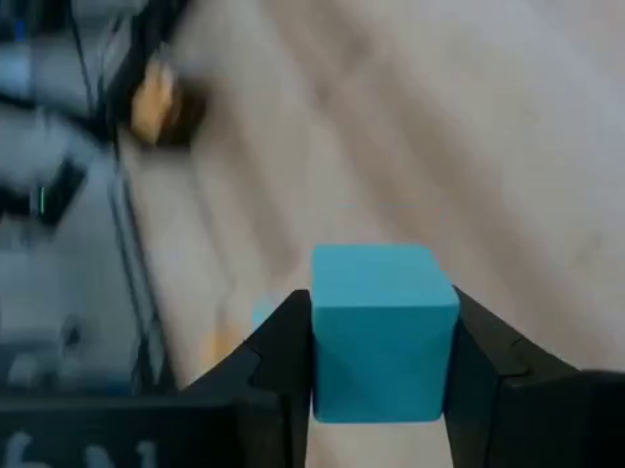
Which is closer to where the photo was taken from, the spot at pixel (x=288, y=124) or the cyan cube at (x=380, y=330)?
The cyan cube at (x=380, y=330) is nearer.
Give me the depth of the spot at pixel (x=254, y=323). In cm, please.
Around 42.2 centimeters.
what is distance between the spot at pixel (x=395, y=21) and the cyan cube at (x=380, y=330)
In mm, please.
Straight line: 336 millimeters.
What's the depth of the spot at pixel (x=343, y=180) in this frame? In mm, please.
About 367 millimeters.
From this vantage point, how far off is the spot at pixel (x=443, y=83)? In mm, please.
Around 313 millimeters.
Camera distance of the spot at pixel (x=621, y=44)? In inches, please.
Depth: 9.4 inches.
